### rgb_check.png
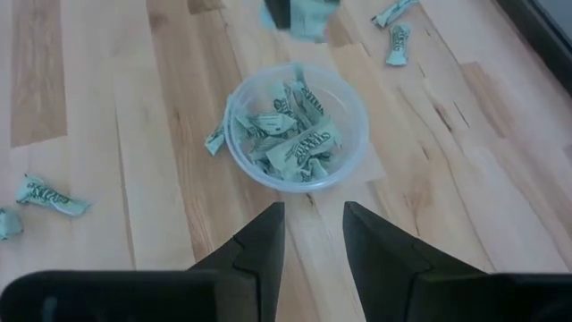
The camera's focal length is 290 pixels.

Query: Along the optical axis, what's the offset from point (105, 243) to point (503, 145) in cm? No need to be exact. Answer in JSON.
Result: {"result_cm": 5}
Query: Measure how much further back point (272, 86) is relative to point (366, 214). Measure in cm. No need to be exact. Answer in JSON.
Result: {"result_cm": 14}
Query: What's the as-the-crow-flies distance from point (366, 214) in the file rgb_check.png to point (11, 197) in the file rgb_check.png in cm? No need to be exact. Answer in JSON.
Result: {"result_cm": 29}
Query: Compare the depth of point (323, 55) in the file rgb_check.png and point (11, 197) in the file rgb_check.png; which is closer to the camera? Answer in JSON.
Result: {"result": "point (11, 197) in the file rgb_check.png"}
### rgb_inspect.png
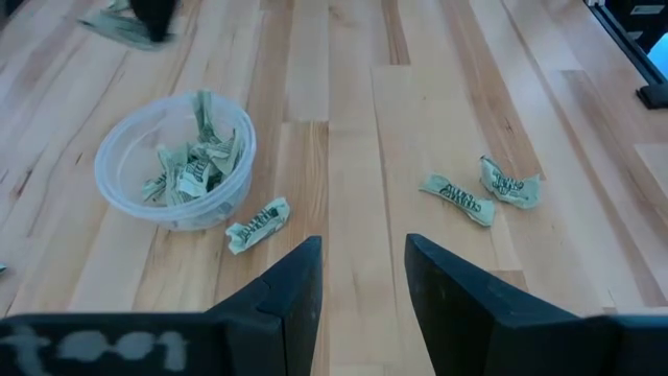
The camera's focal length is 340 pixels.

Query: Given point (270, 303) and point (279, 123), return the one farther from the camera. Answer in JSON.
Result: {"result": "point (279, 123)"}
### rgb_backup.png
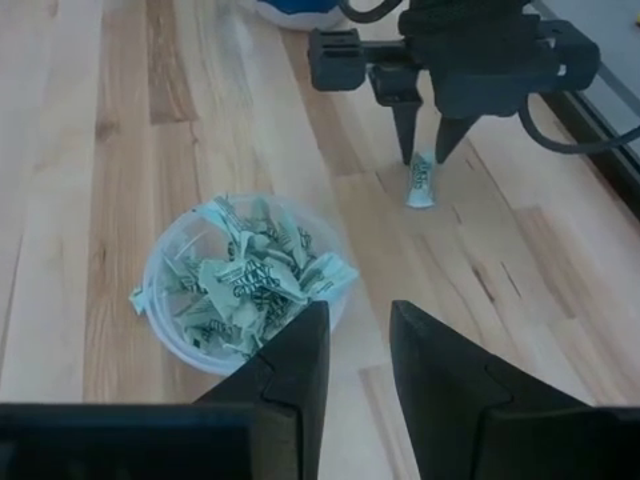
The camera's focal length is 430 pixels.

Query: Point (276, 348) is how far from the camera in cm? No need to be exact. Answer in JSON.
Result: {"result_cm": 8}
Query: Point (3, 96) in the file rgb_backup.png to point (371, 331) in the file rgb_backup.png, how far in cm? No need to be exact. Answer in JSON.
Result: {"result_cm": 36}
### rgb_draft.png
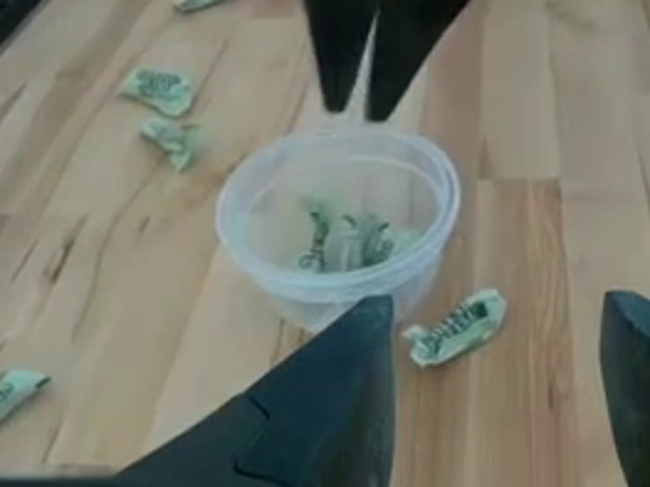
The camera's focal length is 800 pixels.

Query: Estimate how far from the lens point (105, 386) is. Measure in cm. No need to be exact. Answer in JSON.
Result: {"result_cm": 37}
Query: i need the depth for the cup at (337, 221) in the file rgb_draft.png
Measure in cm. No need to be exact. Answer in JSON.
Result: {"result_cm": 40}
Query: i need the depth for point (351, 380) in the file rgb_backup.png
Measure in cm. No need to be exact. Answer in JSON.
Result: {"result_cm": 25}
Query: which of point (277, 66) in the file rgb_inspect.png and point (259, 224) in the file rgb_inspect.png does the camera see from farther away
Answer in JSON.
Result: {"result": "point (277, 66) in the file rgb_inspect.png"}
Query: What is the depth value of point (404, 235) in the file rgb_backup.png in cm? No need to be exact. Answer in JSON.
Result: {"result_cm": 31}
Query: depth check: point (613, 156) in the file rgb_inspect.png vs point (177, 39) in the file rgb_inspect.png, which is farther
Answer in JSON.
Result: {"result": "point (177, 39) in the file rgb_inspect.png"}
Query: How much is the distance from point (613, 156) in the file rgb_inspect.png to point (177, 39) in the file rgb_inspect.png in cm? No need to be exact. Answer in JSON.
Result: {"result_cm": 46}
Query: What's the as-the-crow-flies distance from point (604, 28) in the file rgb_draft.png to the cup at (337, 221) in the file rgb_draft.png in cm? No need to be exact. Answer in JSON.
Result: {"result_cm": 26}
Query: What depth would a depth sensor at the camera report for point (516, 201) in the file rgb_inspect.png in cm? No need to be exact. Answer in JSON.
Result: {"result_cm": 26}
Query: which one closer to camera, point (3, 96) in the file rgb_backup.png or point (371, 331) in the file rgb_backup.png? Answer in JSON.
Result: {"result": "point (371, 331) in the file rgb_backup.png"}
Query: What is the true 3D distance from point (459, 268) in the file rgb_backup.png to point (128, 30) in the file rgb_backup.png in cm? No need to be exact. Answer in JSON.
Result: {"result_cm": 39}
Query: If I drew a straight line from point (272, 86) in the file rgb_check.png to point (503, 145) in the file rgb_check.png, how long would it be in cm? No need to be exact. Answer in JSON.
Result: {"result_cm": 23}
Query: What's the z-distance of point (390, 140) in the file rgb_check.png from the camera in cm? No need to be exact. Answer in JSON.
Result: {"result_cm": 27}
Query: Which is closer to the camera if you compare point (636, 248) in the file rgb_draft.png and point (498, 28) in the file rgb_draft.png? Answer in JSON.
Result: {"result": "point (636, 248) in the file rgb_draft.png"}
